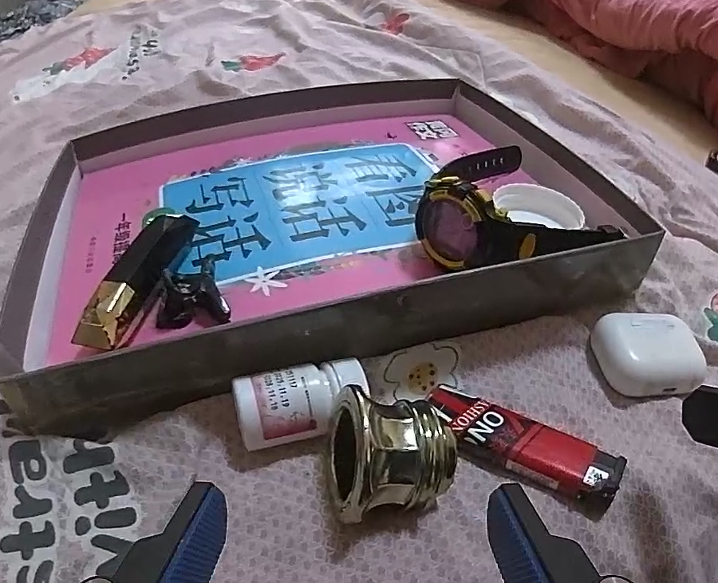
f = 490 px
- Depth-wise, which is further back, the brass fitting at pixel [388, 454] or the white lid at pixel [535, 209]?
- the white lid
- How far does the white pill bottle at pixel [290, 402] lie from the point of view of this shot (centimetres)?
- around 16.0cm
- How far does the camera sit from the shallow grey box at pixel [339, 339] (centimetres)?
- around 17.8cm
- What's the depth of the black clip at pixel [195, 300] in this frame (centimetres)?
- around 19.7cm
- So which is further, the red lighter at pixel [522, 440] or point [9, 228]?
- point [9, 228]
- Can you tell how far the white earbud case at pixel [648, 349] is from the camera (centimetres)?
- around 19.1cm
